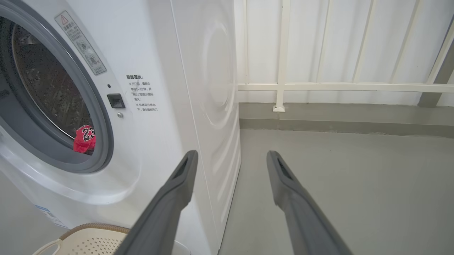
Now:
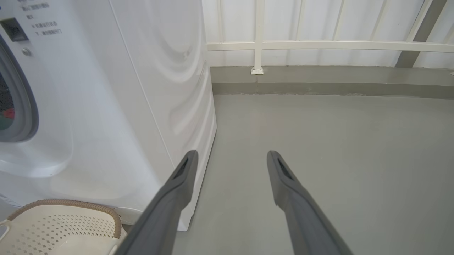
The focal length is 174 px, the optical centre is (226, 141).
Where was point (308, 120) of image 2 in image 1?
[330, 158]
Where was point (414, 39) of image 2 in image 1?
[435, 81]
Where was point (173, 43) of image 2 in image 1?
[218, 99]
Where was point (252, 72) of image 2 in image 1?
[273, 109]
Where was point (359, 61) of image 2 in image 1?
[380, 100]
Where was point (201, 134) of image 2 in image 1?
[230, 170]
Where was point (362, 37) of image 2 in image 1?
[381, 79]
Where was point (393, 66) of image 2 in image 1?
[415, 105]
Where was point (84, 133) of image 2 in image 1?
[150, 173]
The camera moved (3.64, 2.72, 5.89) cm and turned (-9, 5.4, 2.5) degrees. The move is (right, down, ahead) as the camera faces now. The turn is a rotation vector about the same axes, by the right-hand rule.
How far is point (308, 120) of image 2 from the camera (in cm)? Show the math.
In image 1: (330, 158)
Lens distortion: small
Without the rotation = (330, 158) rotated by (9, -5.4, -2.5) degrees = (309, 126)
Parallax in y = 126 - 120 = 6 px, too small to triangulate
Depth by eye ≈ 83.6 cm
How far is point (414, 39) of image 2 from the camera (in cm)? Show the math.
In image 1: (435, 81)
Lens distortion: too large to triangulate
Depth by eye ≈ 90.2 cm
